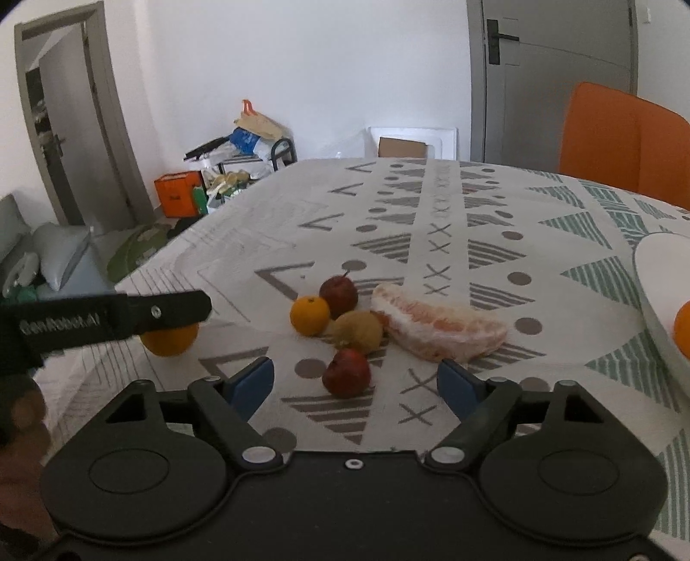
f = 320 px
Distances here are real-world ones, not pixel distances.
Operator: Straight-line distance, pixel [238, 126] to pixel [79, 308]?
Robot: ~1.93 metres
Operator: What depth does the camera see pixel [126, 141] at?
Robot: ~1.86 metres
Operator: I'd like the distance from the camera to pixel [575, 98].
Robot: ~0.47 metres
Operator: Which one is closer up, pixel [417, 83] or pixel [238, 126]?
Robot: pixel [417, 83]
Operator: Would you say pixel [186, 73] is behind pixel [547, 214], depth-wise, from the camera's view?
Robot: yep
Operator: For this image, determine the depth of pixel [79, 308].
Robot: ~0.09 metres
